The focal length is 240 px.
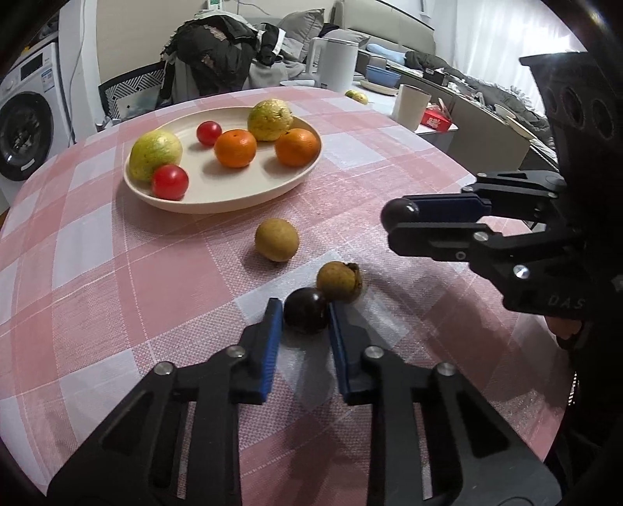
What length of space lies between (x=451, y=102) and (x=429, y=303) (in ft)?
4.04

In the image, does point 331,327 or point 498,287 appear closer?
point 498,287

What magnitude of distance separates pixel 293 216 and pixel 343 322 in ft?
0.34

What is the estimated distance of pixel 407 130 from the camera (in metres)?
0.36

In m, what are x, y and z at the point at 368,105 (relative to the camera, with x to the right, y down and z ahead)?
(0.219, -0.481, 0.717)

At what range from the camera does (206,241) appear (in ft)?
0.52

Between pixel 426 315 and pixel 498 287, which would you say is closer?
pixel 498 287

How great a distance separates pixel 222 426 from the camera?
4.5cm

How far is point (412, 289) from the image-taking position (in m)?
0.15

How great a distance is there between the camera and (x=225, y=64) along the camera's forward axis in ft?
2.52

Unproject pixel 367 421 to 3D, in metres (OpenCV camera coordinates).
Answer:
(0.032, 0.093, 0.097)

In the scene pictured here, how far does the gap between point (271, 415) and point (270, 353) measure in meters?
0.04

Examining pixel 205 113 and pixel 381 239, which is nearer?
pixel 381 239

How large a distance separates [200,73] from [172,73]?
0.45m

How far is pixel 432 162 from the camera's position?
0.29 meters

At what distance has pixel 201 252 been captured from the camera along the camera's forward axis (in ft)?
0.50

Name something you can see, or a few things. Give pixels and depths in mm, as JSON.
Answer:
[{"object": "cracked shell", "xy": [339, 287], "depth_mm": 126}, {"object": "small dark round fruit", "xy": [305, 315], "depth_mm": 115}, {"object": "white kettle", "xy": [337, 64], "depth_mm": 670}, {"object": "cup", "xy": [410, 107], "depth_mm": 545}, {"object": "small yellow fruit", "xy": [357, 95], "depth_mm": 640}]

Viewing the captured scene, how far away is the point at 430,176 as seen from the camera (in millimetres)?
262
